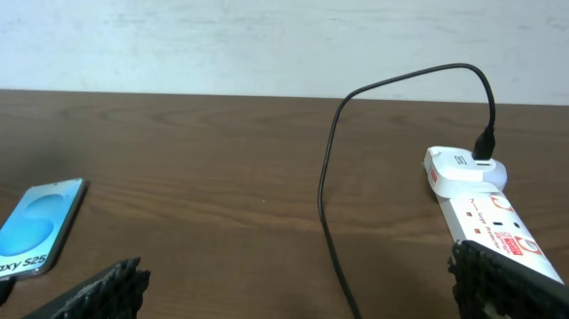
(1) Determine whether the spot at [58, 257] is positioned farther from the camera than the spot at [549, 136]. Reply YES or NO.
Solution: NO.
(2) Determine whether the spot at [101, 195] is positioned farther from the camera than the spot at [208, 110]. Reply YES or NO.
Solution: NO.
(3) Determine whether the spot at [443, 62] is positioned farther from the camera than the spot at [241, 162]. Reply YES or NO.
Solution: YES.
